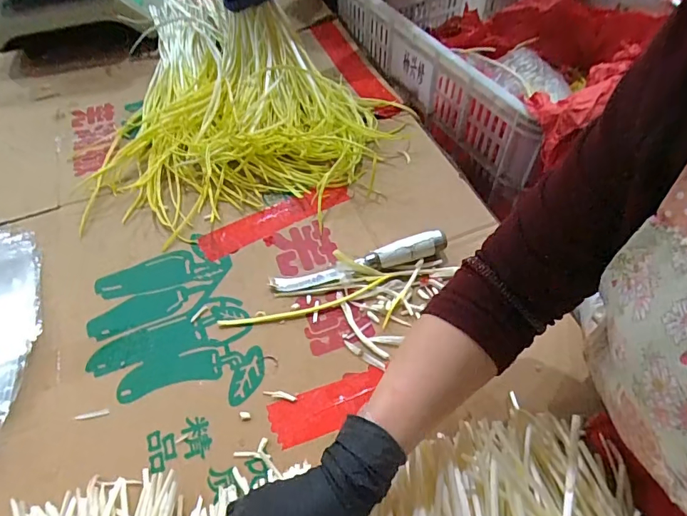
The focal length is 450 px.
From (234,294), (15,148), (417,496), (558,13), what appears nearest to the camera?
(417,496)

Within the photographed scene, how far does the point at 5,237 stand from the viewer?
1.785 feet

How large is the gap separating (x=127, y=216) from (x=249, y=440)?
34.7 centimetres

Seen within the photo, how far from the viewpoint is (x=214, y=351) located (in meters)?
0.470

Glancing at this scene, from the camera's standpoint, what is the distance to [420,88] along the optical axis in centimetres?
80.6

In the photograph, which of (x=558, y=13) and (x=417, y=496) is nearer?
(x=417, y=496)

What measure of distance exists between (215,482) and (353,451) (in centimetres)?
15.8

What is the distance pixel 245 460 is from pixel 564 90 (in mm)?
884

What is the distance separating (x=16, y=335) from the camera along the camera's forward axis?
0.475m

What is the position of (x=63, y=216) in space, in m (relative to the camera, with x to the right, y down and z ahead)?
(-0.377, -0.055, 0.587)

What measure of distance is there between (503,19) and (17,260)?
3.061 feet

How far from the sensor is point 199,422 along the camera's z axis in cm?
42.7

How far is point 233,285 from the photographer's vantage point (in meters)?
0.514

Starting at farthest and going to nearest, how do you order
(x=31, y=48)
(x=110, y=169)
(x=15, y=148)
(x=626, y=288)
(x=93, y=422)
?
(x=31, y=48) → (x=15, y=148) → (x=110, y=169) → (x=93, y=422) → (x=626, y=288)

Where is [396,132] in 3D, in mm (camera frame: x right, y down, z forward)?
(77, -184, 669)

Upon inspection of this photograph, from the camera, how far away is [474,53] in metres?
0.926

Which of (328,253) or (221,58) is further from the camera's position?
(221,58)

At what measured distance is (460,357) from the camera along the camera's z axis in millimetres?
341

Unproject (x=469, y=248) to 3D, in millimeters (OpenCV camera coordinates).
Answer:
(154, -12, 558)

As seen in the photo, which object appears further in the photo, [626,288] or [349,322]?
[349,322]

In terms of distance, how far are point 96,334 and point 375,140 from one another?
1.426ft

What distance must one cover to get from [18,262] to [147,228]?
153 mm

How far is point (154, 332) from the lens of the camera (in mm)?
481
